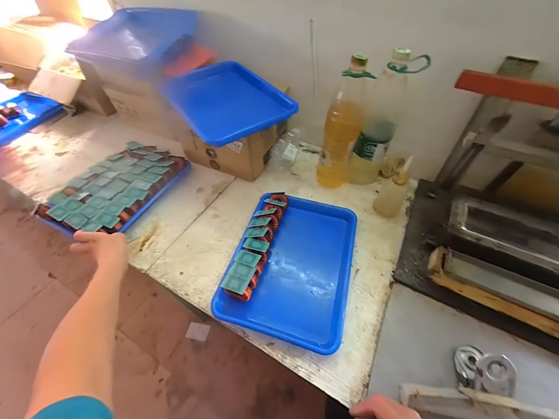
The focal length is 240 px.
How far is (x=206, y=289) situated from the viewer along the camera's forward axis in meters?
0.505

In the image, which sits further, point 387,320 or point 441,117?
point 441,117

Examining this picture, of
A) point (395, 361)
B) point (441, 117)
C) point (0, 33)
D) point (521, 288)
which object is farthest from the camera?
point (0, 33)

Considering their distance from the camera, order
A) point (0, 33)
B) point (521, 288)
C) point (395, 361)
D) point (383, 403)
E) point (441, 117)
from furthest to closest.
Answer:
1. point (0, 33)
2. point (441, 117)
3. point (521, 288)
4. point (395, 361)
5. point (383, 403)

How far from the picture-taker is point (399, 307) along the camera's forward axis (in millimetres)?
466

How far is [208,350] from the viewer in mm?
1043

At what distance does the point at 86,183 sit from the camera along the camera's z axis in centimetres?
63.8

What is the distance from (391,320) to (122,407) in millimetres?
1120

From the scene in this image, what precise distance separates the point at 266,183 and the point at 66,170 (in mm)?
660

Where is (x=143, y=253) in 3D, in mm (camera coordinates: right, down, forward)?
(-319, 104, 560)

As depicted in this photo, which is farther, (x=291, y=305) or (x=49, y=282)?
(x=49, y=282)

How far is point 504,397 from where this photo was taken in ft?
1.152

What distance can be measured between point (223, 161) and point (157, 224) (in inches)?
9.51

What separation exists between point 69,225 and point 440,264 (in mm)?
809

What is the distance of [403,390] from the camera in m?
0.378

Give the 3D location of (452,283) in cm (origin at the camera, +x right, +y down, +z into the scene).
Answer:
(32.9, 14.2, 45.5)

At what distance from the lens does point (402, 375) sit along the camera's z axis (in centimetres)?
39.8

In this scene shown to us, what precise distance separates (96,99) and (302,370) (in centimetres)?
114.4

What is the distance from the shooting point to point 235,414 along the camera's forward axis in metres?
0.924

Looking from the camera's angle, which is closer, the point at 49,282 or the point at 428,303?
the point at 428,303

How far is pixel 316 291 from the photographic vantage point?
1.638ft

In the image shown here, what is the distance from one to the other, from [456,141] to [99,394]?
0.749 metres

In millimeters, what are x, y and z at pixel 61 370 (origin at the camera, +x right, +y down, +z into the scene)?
(-247, 182, 270)
